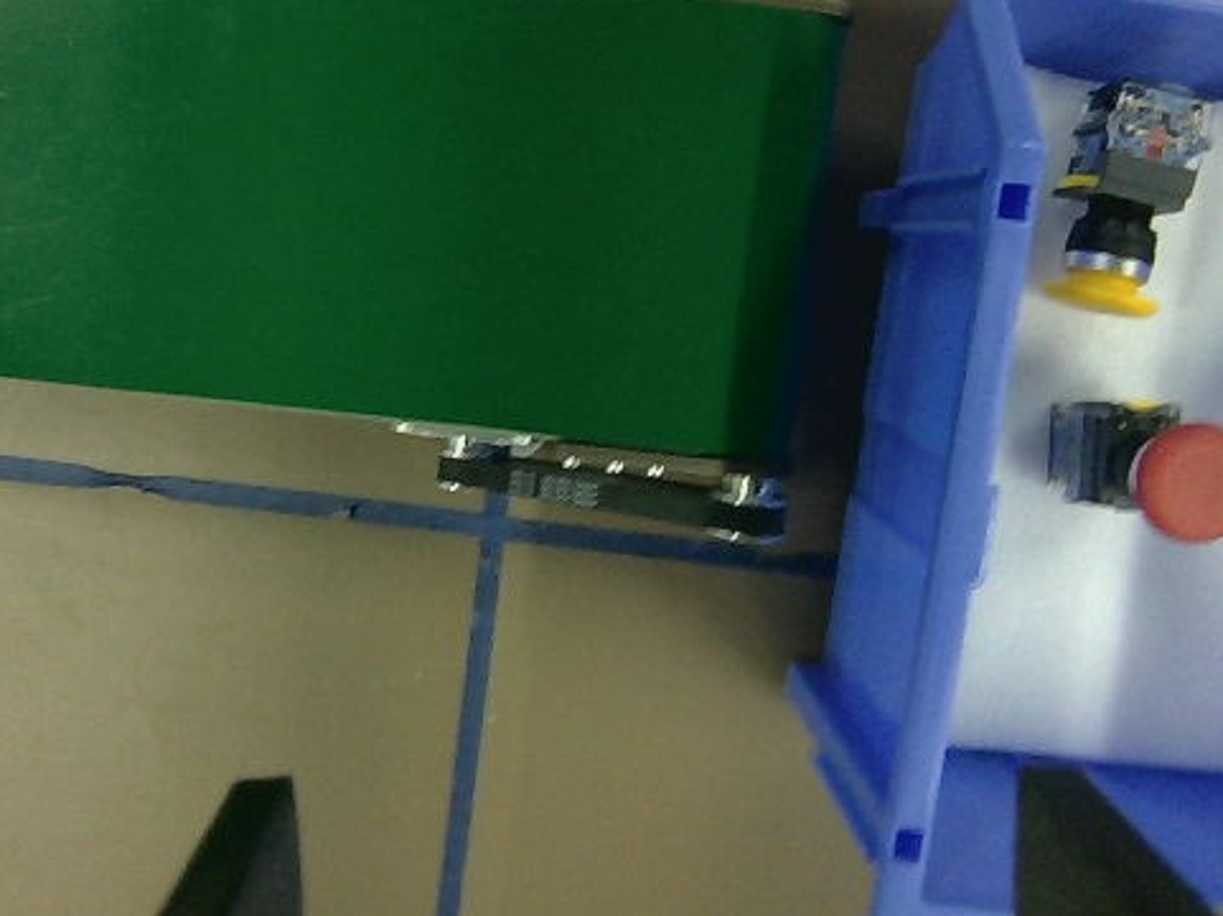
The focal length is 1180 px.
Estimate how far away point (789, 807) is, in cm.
49.2
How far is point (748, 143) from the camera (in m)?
0.390
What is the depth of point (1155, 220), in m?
0.436
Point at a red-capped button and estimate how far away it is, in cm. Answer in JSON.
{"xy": [1198, 471], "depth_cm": 36.6}
